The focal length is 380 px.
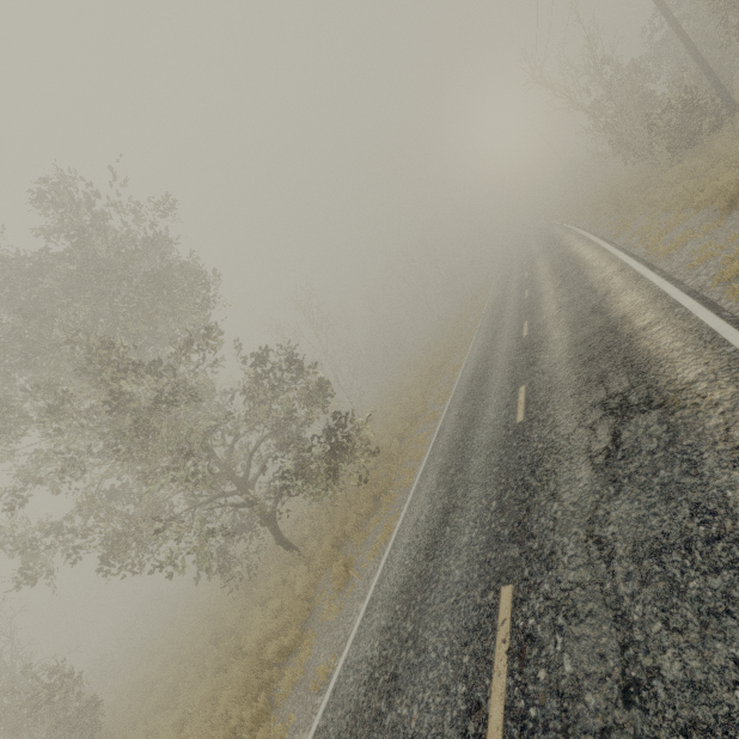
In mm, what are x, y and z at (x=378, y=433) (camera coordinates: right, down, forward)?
(480, 3372, 20010)

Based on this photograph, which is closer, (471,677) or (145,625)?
(471,677)

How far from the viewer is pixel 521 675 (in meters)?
3.75

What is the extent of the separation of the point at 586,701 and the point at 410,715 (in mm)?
2220

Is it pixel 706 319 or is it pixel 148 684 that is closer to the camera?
pixel 706 319

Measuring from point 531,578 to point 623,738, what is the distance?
6.05 ft

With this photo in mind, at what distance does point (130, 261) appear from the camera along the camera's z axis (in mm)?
11434

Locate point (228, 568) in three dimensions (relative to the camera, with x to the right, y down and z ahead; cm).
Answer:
(-552, 785, 1502)

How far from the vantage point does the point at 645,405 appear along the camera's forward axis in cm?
560

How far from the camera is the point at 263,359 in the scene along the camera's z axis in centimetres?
1231

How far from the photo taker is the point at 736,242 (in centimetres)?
784

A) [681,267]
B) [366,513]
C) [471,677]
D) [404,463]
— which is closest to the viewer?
[471,677]

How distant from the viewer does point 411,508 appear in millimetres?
9302

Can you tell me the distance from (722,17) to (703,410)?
17.9m

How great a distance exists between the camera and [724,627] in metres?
2.88

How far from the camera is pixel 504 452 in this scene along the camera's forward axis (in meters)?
7.70

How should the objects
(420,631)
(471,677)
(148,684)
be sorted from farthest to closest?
(148,684)
(420,631)
(471,677)

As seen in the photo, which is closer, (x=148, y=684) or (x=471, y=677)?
(x=471, y=677)

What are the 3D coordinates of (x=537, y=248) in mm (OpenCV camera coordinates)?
(13332, -9588, 30340)

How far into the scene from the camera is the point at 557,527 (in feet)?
16.2

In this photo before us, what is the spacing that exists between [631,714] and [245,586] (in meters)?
15.7

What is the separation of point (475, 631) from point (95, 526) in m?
11.8
